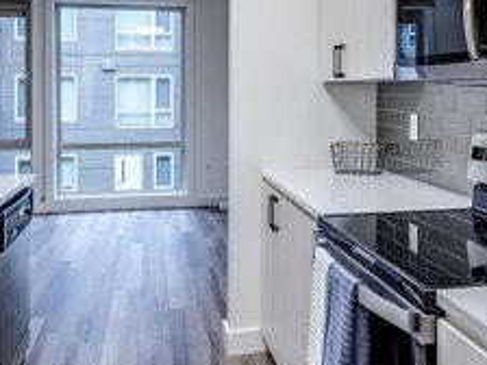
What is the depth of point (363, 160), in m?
2.869
